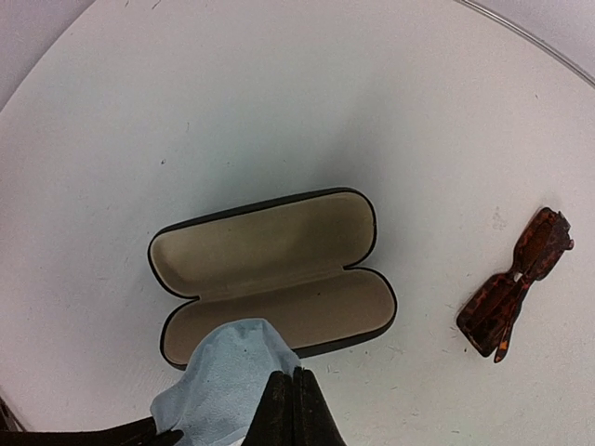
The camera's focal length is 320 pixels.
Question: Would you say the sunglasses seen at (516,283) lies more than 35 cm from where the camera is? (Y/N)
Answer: N

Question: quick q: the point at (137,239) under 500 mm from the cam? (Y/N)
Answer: Y

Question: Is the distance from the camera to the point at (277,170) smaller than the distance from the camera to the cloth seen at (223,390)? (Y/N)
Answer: N

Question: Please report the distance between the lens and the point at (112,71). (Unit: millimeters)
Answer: Somewhere near 312 mm.

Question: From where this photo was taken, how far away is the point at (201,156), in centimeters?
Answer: Depth: 26.9 cm.

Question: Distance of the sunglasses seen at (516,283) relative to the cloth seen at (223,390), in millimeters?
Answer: I'd say 218 mm.

